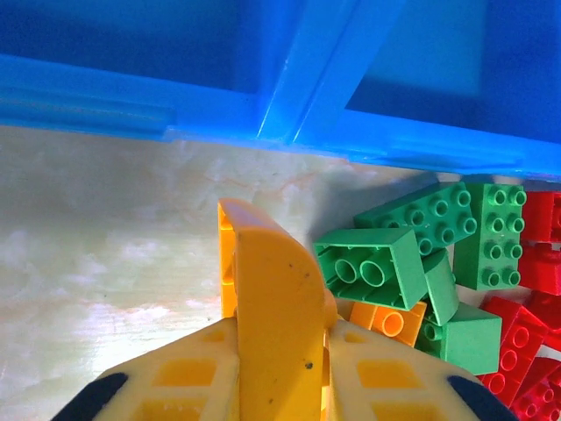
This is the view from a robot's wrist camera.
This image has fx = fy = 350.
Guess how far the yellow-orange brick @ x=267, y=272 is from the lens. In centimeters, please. 6.9 centimeters
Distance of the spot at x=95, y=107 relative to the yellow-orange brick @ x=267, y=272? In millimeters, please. 79 millimeters
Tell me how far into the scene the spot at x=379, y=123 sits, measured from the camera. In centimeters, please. 13.2 centimeters
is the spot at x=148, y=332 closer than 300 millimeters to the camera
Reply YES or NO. YES
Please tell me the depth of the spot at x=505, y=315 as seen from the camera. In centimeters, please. 21.1 centimeters
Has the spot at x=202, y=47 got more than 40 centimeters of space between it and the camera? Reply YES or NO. NO
